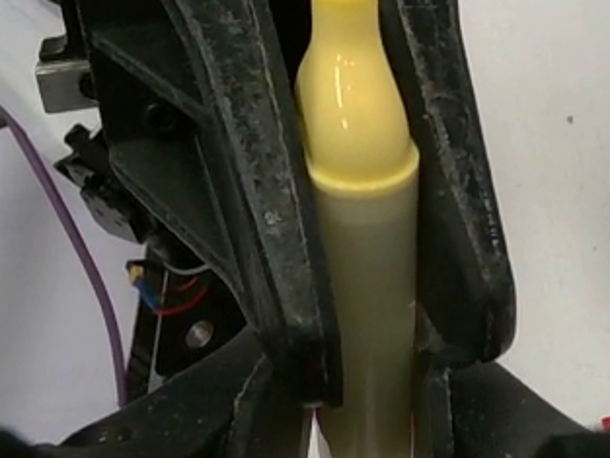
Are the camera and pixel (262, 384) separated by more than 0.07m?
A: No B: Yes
B
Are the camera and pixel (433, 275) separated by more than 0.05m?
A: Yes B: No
A
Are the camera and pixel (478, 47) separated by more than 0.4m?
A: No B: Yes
B
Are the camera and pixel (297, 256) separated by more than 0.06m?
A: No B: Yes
B
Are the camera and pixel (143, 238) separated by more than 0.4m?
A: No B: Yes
B
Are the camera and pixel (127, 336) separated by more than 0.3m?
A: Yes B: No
A
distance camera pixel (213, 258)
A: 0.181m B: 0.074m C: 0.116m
C
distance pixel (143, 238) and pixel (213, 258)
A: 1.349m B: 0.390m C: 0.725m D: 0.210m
B
